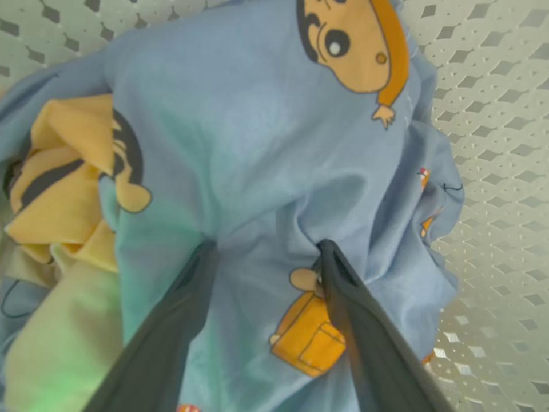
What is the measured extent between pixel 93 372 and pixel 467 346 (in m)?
0.169

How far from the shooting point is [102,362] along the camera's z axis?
0.075 meters

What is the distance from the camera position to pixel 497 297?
5.72 inches

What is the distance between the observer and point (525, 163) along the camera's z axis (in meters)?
0.122

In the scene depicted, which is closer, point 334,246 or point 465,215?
point 334,246

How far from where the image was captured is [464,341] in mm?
148

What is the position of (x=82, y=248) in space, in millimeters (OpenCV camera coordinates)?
(-56, 12, 81)

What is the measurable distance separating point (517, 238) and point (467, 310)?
4.9 cm

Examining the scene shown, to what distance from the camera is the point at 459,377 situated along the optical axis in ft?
0.454

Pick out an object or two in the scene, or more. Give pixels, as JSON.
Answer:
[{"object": "clothes", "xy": [254, 143]}]

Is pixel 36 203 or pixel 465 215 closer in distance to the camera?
pixel 36 203

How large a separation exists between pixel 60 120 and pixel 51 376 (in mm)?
71

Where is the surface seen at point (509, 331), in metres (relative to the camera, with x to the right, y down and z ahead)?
(0.116, 0.062, 0.136)

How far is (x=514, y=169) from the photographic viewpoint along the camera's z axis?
12.6 cm

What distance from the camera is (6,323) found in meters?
0.093

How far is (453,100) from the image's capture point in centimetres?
13.5

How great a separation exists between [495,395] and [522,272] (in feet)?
0.192

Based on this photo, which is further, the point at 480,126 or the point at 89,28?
the point at 480,126
